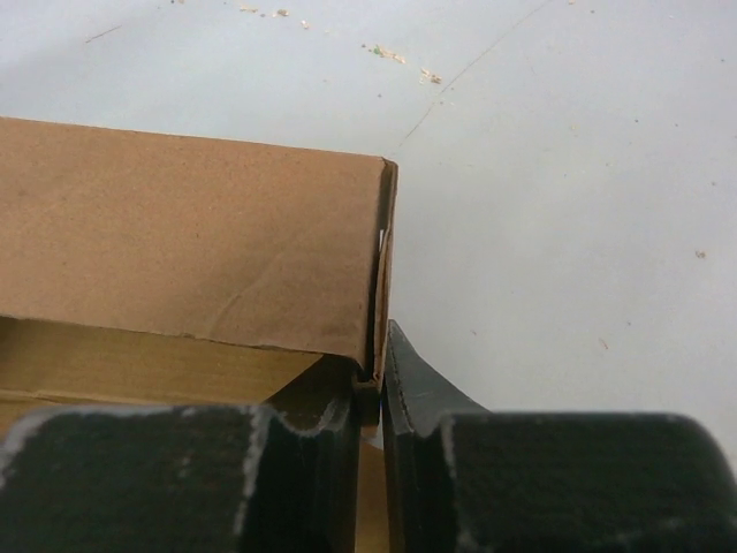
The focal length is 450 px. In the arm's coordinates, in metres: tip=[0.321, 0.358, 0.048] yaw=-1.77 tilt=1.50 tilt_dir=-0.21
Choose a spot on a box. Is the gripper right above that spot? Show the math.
Box: at (180, 270)
Going straight down, the gripper lands at: (370, 330)
Error right in the picture ~ -0.039 m
Error up in the picture ~ -0.018 m (measured parallel to the ground, though from here the point appears above the landing spot)
Picture right, in the arm's axes = (cos(yaw), sin(yaw)) = (cos(-1.77), sin(-1.77)) = (-0.198, -0.980)
Picture up, in the arm's axes = (-sin(yaw), cos(yaw)) = (0.980, -0.198)
Move = error right * picture right + error up * picture up = -0.039 * (-0.198, -0.980) + (-0.018) * (0.980, -0.198) = (-0.010, 0.042) m
Goal = tip + move = (0.321, 0.358) + (-0.010, 0.042) = (0.311, 0.400) m
Distance to move = sqrt((-0.010)**2 + 0.042**2) = 0.043 m
Lined up (within 0.02 m)? 0.043 >= 0.02, so no
